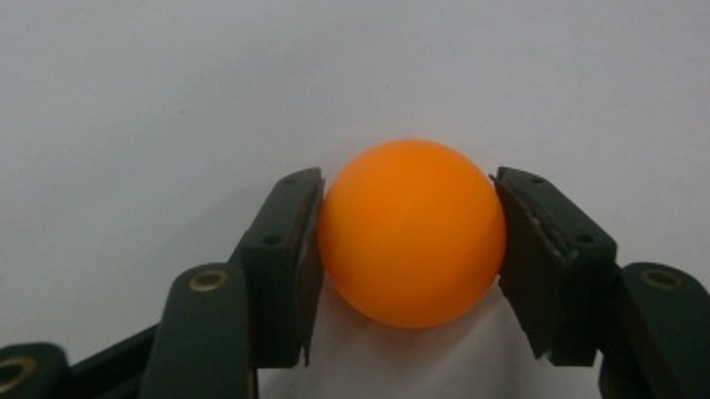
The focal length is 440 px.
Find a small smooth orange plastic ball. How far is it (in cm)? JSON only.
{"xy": [411, 231], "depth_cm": 7.4}
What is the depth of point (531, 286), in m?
0.076
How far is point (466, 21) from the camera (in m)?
0.157
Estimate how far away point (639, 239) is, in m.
0.121
